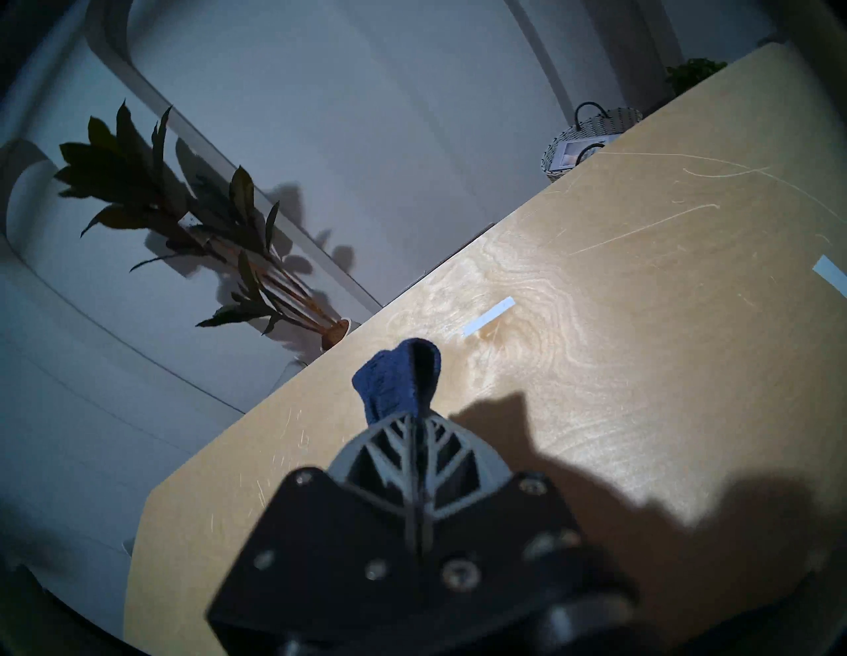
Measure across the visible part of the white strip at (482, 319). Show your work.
Real size ~ 4.5 cm
Edge pixels: (463, 333), (513, 299)
Size in the image = sqrt((513 - 463)**2 + (333 - 299)**2) = 60 px
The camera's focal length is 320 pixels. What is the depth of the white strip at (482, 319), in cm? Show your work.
Depth = focal length * real size / size in the image = 320 * 4.5 / 60 = 24.0 cm
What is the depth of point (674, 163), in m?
0.210
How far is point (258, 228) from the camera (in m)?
1.333
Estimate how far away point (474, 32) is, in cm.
107.3
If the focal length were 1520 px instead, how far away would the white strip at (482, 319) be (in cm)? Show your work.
Depth = focal length * real size / size in the image = 1520 * 4.5 / 60 = 114.0 cm
